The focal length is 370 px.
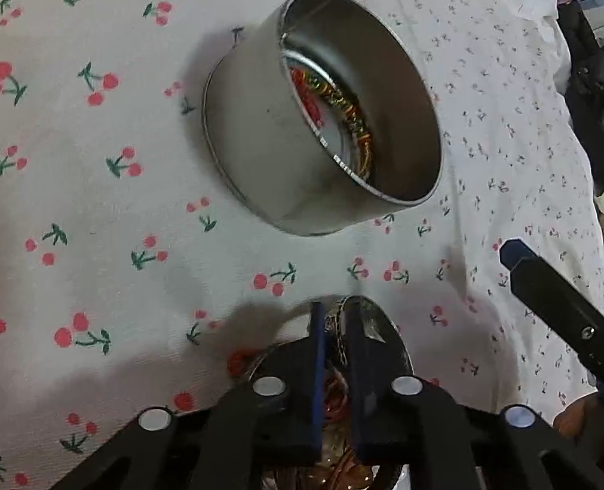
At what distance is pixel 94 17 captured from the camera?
0.337ft

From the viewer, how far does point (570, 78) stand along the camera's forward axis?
0.665 metres

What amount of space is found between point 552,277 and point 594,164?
0.830 meters

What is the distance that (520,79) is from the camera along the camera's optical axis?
1.313ft

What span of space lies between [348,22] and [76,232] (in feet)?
0.479

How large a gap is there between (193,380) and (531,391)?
29.5 cm

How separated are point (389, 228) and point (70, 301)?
156 millimetres

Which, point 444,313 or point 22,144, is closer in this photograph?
point 22,144

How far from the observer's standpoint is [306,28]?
151 mm

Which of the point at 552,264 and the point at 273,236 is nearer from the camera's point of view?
the point at 273,236

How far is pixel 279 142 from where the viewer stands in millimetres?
114

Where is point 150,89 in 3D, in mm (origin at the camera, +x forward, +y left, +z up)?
(119, 57, 56)

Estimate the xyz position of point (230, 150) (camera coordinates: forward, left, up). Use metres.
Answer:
(0.129, 0.026, 0.034)

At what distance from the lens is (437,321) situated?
203mm

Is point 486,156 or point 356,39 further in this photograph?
point 486,156

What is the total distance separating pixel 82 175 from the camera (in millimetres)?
102

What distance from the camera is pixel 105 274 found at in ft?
0.345

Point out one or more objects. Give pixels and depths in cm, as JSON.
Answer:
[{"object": "round metal tin", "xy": [248, 155], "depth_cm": 12.5}]
